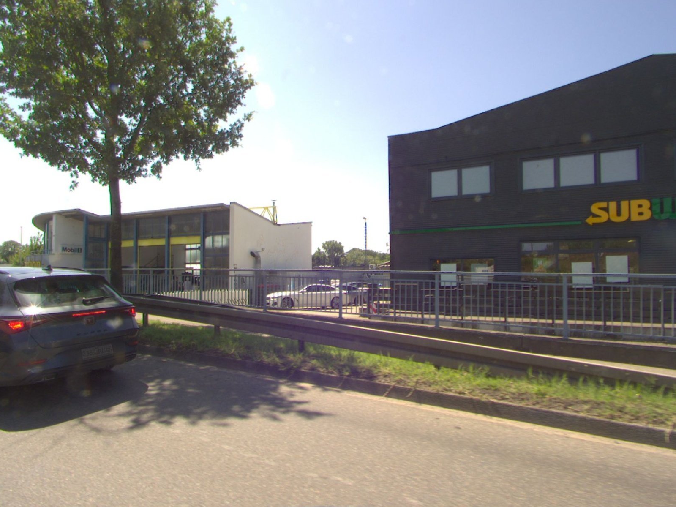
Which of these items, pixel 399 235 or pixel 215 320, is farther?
pixel 399 235

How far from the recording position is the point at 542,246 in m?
17.8

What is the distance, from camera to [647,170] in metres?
13.9

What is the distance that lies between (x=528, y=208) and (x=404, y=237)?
4.62m

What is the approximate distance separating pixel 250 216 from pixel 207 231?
9.70ft

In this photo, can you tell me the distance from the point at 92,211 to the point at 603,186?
31048 millimetres

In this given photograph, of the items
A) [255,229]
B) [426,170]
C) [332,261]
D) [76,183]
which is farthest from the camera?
[332,261]

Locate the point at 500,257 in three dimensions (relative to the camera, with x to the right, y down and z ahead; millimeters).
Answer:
(5954, 143, 15520)

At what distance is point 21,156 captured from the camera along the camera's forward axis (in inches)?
356

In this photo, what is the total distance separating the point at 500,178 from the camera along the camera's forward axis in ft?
51.6

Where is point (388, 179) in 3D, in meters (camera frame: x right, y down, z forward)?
(2.10, -2.97, 17.40)

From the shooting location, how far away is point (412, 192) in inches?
672

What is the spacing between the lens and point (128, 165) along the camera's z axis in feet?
29.1

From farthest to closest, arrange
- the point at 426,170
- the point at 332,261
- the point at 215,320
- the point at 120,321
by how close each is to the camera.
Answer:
the point at 332,261
the point at 426,170
the point at 215,320
the point at 120,321

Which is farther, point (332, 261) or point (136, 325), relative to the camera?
point (332, 261)

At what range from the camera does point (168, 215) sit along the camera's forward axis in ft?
93.3

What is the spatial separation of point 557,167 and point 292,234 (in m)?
21.2

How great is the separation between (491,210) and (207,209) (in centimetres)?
1787

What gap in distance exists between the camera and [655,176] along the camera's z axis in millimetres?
13753

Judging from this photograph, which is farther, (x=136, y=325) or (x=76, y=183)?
(x=76, y=183)

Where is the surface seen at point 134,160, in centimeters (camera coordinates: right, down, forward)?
(-433, -190, 871)

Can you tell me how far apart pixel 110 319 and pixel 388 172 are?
14.1 m

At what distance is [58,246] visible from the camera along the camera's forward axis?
96.8 feet
